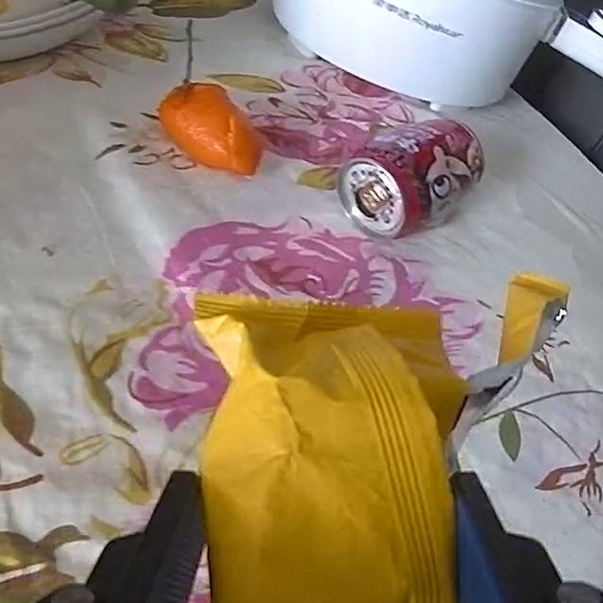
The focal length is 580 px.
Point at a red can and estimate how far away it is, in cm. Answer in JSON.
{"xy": [415, 176], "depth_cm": 28.8}
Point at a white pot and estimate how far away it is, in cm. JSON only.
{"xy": [425, 1], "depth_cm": 33.4}
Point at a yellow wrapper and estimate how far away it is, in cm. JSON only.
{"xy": [339, 503], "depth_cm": 10.3}
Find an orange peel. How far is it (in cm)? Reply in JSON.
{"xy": [211, 126], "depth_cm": 29.8}
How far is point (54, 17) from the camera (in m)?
0.299
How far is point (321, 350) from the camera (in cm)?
13.1
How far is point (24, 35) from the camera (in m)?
0.295
